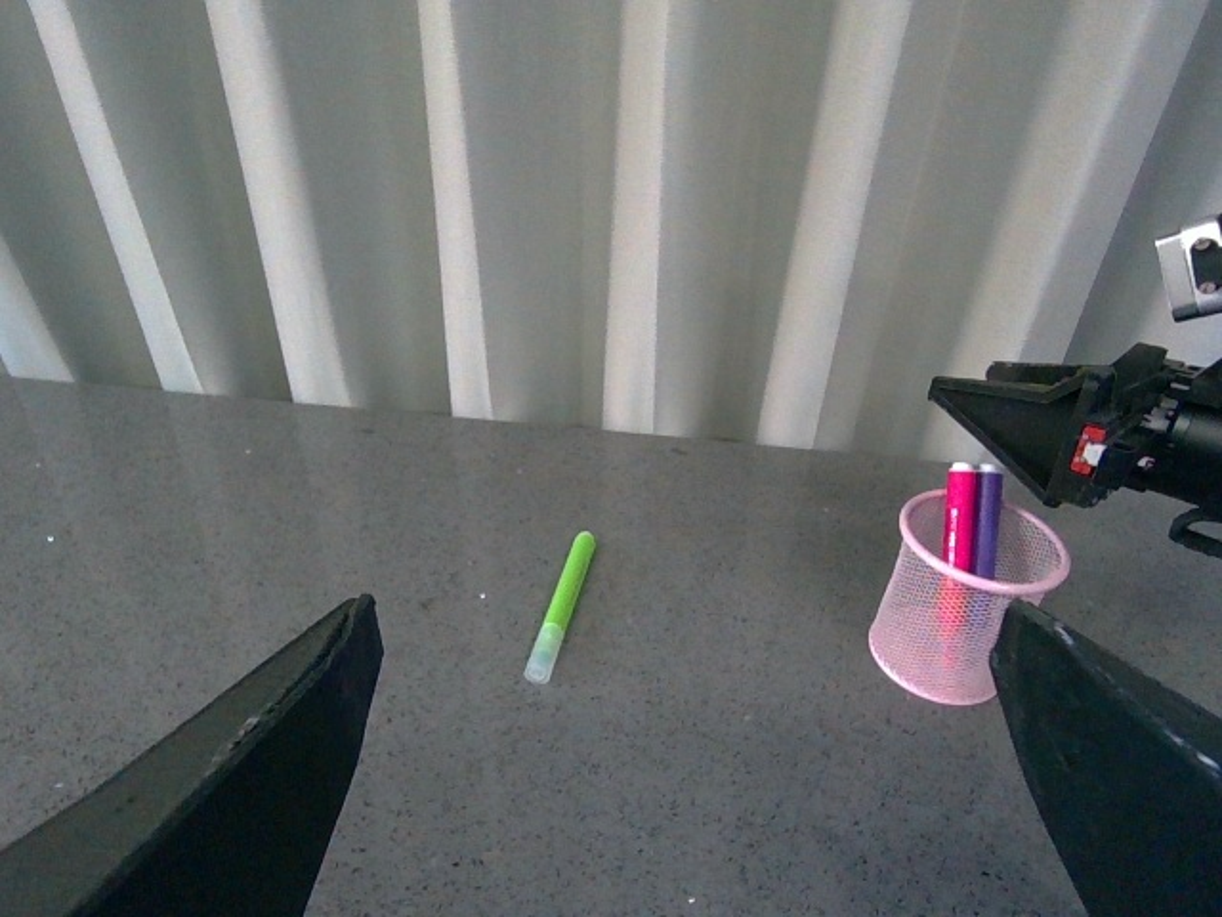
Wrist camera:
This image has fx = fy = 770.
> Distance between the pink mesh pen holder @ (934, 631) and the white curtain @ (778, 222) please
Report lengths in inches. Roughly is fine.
14 in
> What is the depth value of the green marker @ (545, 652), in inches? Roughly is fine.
18 in
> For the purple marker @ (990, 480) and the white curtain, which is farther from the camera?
The white curtain
